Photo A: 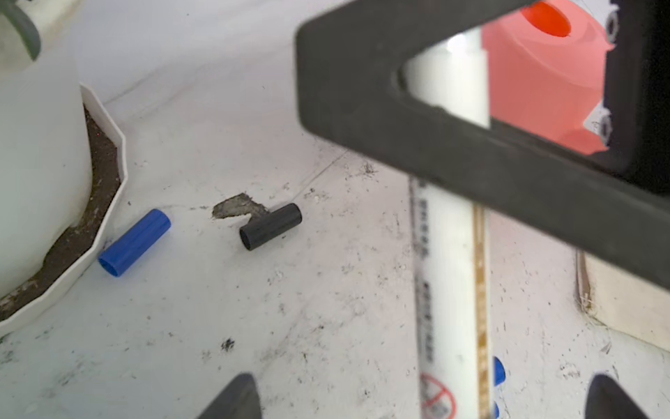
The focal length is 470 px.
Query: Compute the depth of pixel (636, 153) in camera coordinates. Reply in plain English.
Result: Pixel (636, 153) has a depth from the camera of 7.9 cm.
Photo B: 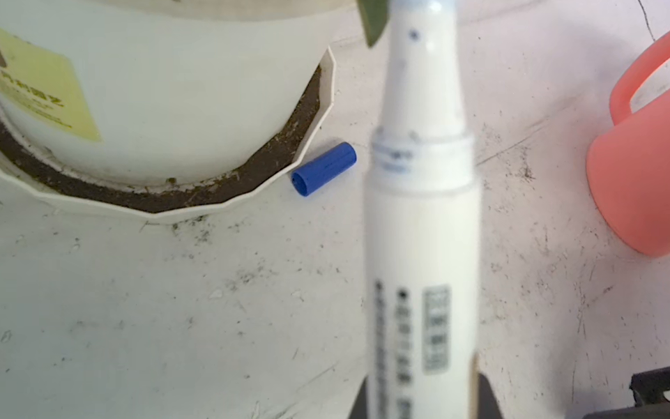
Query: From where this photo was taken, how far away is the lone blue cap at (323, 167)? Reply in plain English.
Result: The photo places the lone blue cap at (323, 167) at a depth of 24.6 cm.
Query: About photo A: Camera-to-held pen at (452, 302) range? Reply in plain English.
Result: Seen from the camera, the held pen at (452, 302) lies at a depth of 7.4 cm.
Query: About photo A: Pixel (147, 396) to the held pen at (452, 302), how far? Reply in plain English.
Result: The distance from pixel (147, 396) to the held pen at (452, 302) is 21.1 cm.
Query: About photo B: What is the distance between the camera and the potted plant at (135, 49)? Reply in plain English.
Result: The potted plant at (135, 49) is at a depth of 13.5 cm.
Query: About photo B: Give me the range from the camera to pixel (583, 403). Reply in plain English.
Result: Looking through the camera, pixel (583, 403) is about 25.5 cm away.
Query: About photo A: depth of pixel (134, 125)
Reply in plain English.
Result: The depth at pixel (134, 125) is 31.9 cm.
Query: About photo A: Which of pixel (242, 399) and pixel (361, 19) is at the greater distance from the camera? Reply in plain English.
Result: As for pixel (242, 399) and pixel (361, 19), the farther away is pixel (242, 399).
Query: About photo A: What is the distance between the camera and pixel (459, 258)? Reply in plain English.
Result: The camera sees pixel (459, 258) at a depth of 7.2 cm.
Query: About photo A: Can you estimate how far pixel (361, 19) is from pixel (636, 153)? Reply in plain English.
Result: The vector from pixel (636, 153) to pixel (361, 19) has a length of 5.7 cm.
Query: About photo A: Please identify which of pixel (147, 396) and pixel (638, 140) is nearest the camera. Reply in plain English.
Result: For pixel (147, 396) versus pixel (638, 140), closer to the camera is pixel (638, 140).
